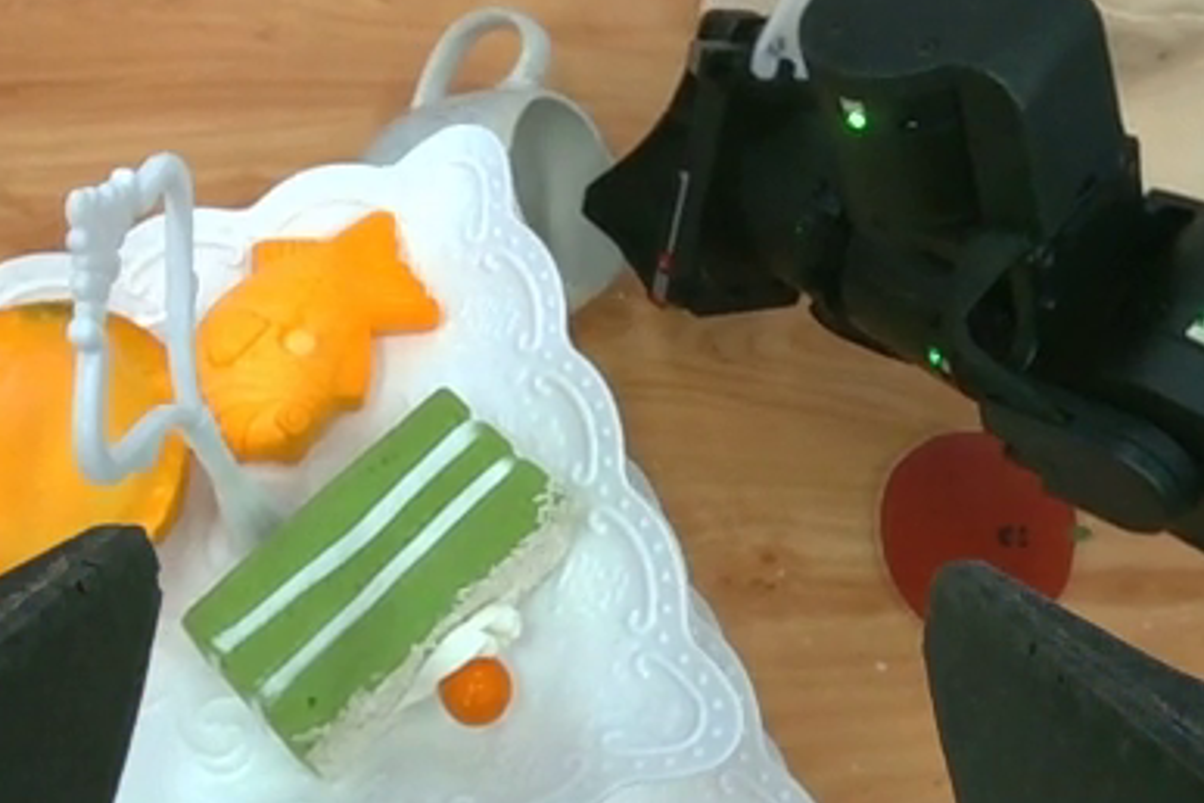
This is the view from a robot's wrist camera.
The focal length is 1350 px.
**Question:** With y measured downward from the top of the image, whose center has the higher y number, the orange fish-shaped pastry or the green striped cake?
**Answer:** the green striped cake

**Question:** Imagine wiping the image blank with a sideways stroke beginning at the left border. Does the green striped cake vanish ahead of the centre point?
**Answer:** yes

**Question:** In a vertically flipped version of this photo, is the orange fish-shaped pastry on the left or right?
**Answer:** left

